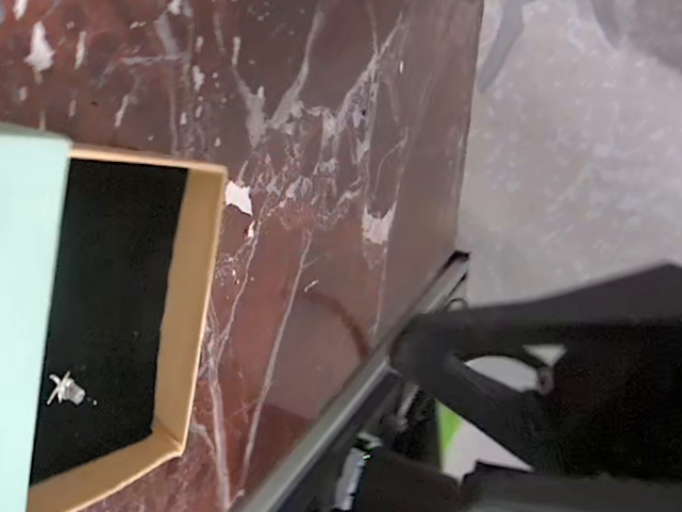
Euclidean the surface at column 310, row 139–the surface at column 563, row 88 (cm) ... 39.2
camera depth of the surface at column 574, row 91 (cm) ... 68.9
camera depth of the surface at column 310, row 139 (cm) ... 35.8
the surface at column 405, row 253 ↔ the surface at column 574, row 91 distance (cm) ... 23.5
